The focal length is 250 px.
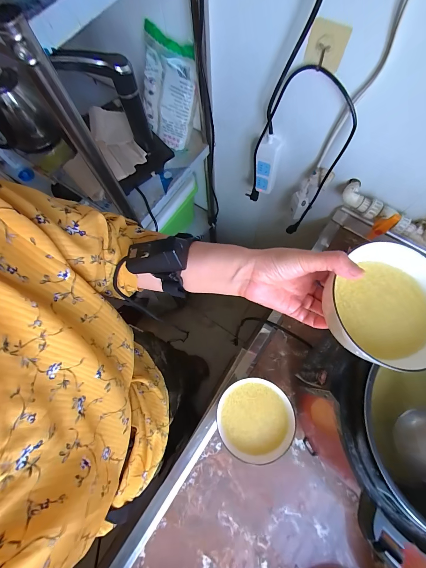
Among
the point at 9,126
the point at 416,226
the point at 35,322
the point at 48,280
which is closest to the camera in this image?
the point at 35,322

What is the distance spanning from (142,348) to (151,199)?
0.364 meters

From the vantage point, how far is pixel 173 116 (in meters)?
0.605

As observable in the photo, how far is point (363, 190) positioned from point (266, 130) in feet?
0.829

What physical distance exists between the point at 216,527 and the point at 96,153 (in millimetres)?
684

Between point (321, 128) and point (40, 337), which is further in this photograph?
point (321, 128)

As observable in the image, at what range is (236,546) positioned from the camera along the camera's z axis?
1.477 feet

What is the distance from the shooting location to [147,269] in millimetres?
279

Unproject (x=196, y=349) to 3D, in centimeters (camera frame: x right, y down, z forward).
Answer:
(-8.5, 33.3, 128.7)

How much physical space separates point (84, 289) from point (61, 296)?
23 mm

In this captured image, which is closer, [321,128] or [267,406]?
[267,406]

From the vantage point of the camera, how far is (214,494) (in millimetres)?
477

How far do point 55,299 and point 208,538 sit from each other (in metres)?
0.511

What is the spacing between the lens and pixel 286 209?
77.5 cm

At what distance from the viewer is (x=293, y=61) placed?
412 mm

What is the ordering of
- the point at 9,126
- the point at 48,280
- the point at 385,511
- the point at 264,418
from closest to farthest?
the point at 48,280 < the point at 385,511 < the point at 264,418 < the point at 9,126

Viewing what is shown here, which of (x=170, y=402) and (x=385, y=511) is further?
(x=170, y=402)

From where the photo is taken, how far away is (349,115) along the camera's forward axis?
44.2 centimetres

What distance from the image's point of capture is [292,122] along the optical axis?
20.52 inches

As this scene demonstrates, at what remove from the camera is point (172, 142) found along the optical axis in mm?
652

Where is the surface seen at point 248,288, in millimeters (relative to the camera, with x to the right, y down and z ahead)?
(39, 5, 281)

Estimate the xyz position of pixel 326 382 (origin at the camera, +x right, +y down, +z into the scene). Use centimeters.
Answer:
(16.0, 13.9, 35.7)

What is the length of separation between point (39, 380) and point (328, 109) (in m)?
0.608
